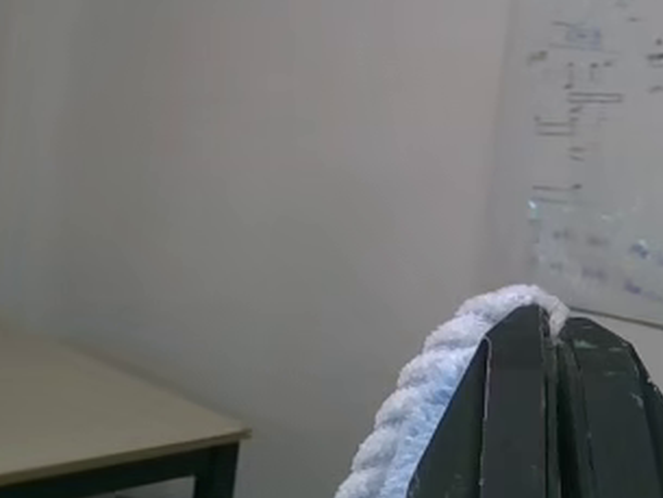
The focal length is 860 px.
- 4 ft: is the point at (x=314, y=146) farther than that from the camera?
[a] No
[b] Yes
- [b] Yes
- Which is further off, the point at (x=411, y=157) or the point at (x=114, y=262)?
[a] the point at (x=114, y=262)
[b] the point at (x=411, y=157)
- [a] the point at (x=114, y=262)
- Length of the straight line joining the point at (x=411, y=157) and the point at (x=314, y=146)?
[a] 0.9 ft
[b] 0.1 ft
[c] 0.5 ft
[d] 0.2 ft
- [a] 0.9 ft
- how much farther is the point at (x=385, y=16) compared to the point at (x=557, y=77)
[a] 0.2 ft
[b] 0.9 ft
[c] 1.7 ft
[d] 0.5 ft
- [b] 0.9 ft
